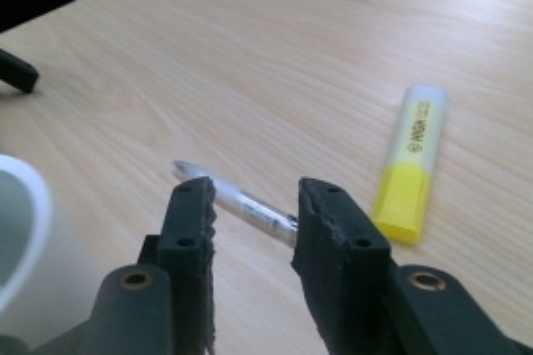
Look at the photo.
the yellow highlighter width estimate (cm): 2.4
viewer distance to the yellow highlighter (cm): 21.3
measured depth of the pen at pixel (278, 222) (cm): 22.1
